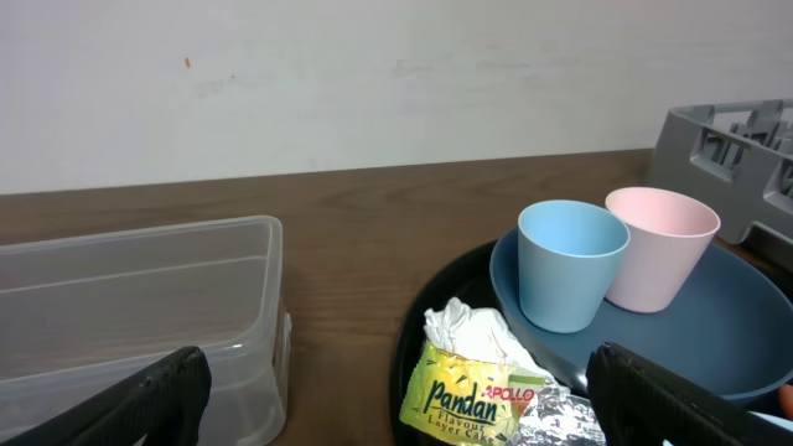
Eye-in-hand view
Operator: Distance, please: fingertips to the dark-blue plate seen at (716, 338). [cm]
Robot: Approx. 31.6 cm.
Operator: Quick one: lateral offset from the jaws to the white tissue in cm?
Robot: Right by 4.7 cm.
Operator: In this picture, how far from the camera is the white tissue in cm?
Robot: Approx. 27.2 cm.
